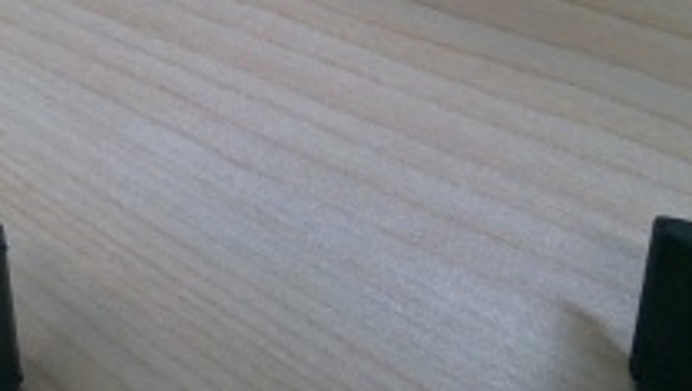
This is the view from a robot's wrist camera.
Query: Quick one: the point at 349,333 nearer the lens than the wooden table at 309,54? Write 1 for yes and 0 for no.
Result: 1
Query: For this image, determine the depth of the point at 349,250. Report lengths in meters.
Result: 0.110 m
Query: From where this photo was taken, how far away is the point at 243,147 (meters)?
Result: 0.116 m
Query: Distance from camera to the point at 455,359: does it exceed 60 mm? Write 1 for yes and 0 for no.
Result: 1
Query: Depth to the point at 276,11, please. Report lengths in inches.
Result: 5.2 in
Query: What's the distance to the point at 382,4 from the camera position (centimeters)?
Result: 13.4 cm
